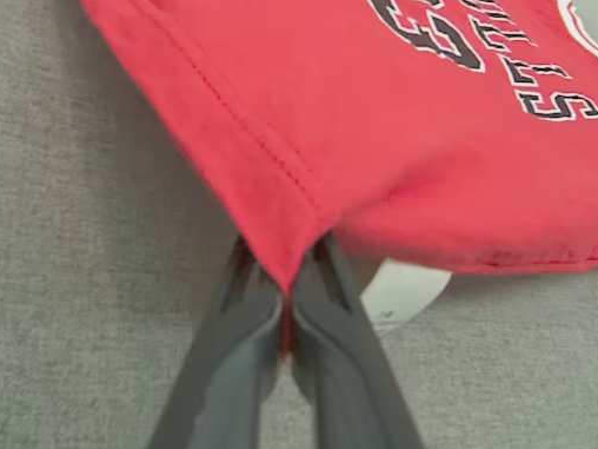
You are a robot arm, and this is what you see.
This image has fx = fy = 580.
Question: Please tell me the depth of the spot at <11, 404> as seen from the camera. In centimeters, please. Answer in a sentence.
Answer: That's 11.9 cm.

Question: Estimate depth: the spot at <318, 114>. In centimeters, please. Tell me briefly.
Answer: 18.4 cm from the camera.

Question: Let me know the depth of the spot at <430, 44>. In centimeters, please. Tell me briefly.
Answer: 27.3 cm from the camera.

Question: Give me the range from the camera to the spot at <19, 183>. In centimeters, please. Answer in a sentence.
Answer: It's roughly 13.6 cm from the lens.

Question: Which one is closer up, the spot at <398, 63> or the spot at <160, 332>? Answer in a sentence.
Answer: It's the spot at <160, 332>.

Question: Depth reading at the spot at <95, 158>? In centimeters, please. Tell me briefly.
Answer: Roughly 15.0 cm from the viewpoint.

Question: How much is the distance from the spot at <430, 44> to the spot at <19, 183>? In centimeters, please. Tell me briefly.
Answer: Around 20.4 cm.

